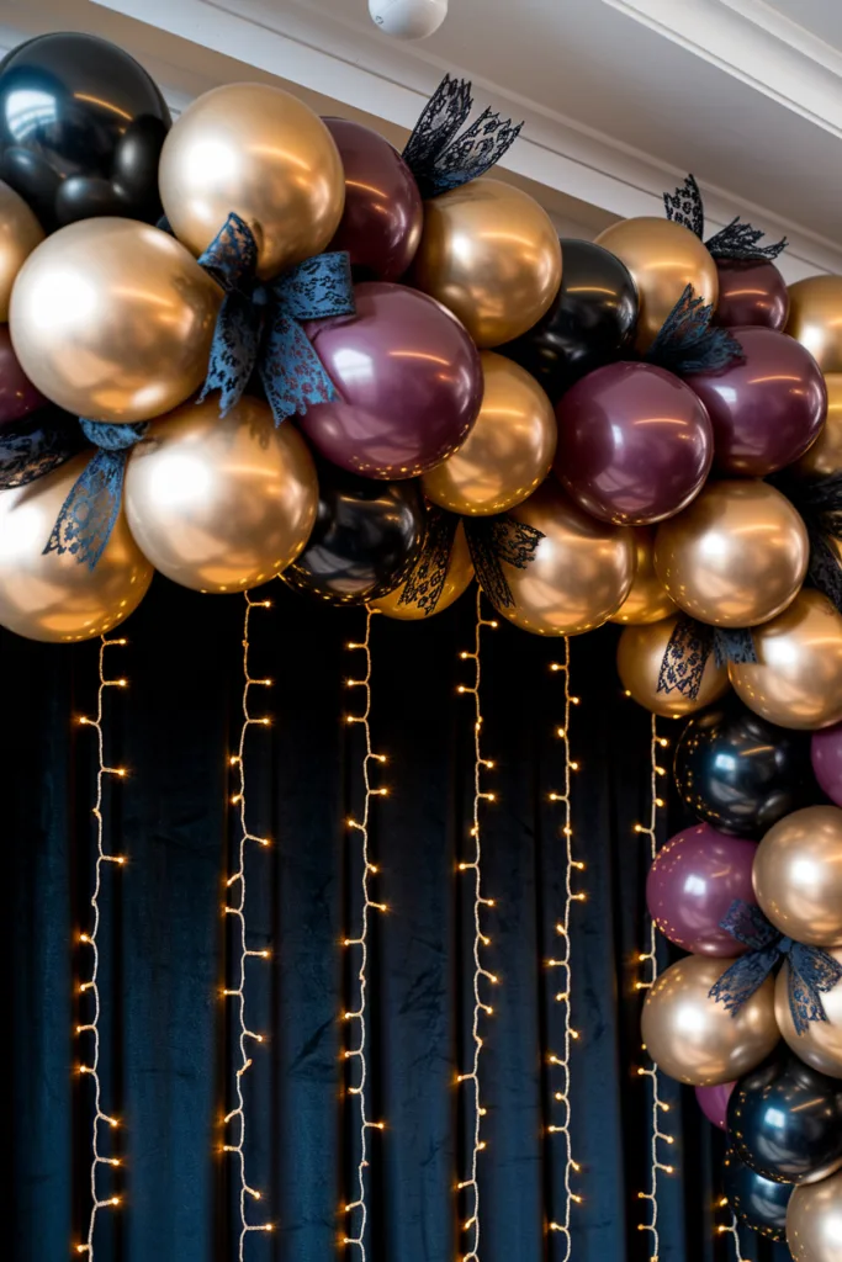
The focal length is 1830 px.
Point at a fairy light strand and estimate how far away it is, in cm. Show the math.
Location: (243, 940)
Endpoints: (243, 1258), (248, 592)
Size in the image = √((248 - 243)² + (1258 - 592)²) = 666 px
Real size ≈ 118.7 cm
Depth = focal length · real size / size in the image = 1830 · 118.7 / 666 = 326.2 cm
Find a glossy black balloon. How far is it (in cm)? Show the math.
Location: (580, 319)
Endpoints: (541, 385), (615, 258)
Size in the image = √((615 - 541)² + (385 - 258)²) = 147 px
Real size ≈ 21.9 cm
Depth = focal length · real size / size in the image = 1830 · 21.9 / 147 = 272.6 cm
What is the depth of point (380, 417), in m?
2.351
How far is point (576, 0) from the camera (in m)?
2.912
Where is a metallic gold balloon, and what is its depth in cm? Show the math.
Location: (112, 319)
Endpoints: (24, 264), (204, 377)
Size in the image = √((204 - 24)² + (377 - 264)²) = 213 px
Real size ≈ 26.3 cm
Depth = focal length · real size / size in the image = 1830 · 26.3 / 213 = 226.0 cm
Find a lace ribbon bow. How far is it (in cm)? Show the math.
Location: (271, 322)
Endpoints: (239, 216), (279, 423)
Size in the image = √((279 - 239)² + (423 - 216)²) = 211 px
Real size ≈ 27.1 cm
Depth = focal length · real size / size in the image = 1830 · 27.1 / 211 = 235.0 cm
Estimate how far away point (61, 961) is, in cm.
306.2
